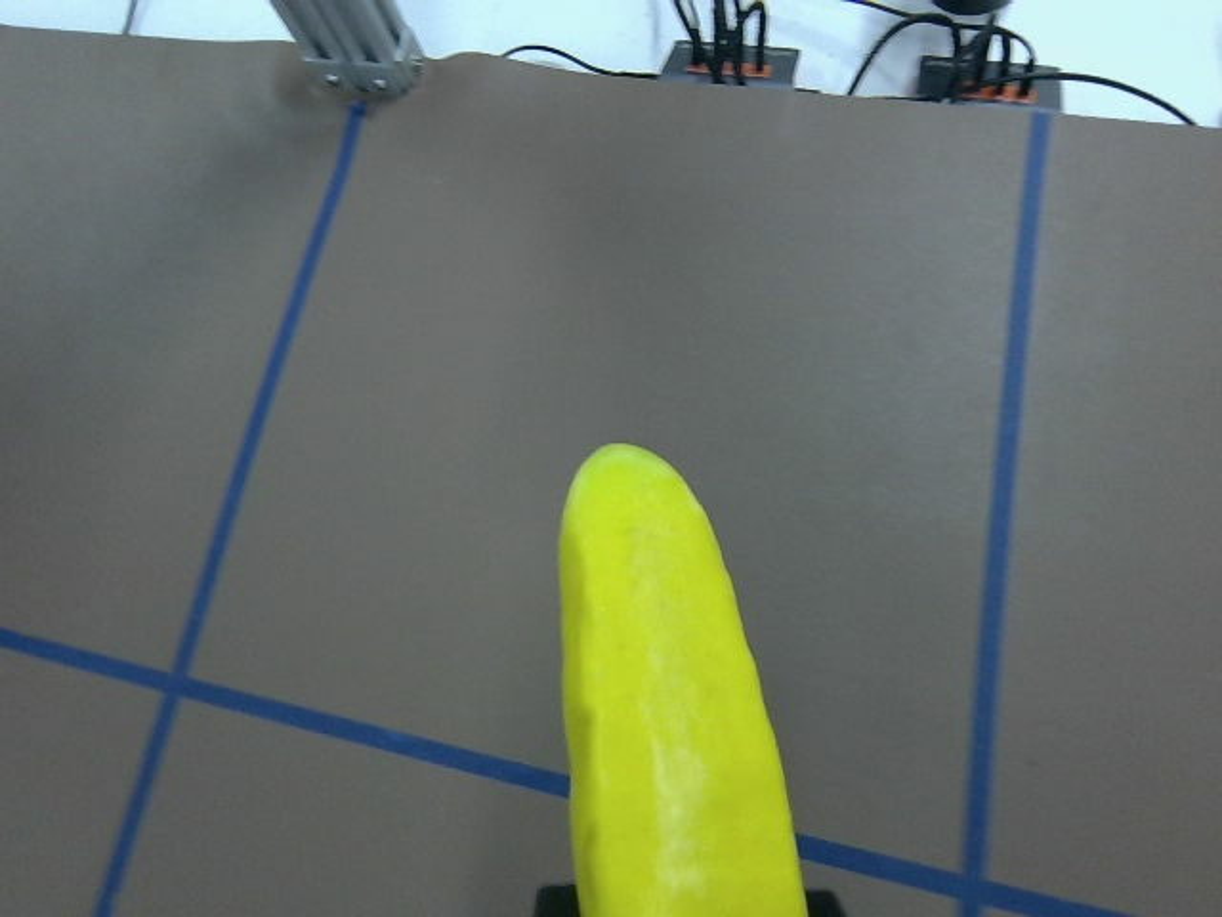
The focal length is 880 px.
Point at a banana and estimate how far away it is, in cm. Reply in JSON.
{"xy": [680, 820], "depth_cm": 13.6}
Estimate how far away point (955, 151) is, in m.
0.48
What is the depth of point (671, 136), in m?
0.52
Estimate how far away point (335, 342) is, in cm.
50.9
